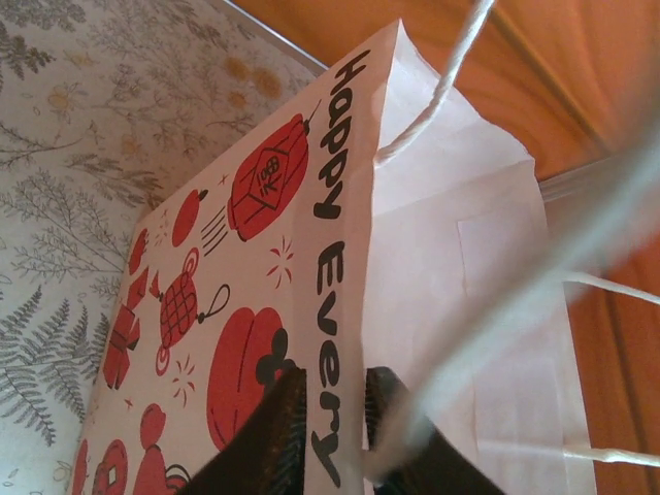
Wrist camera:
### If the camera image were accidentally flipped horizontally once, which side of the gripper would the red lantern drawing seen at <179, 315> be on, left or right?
Right.

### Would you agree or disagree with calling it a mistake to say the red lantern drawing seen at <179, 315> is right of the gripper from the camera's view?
Agree.

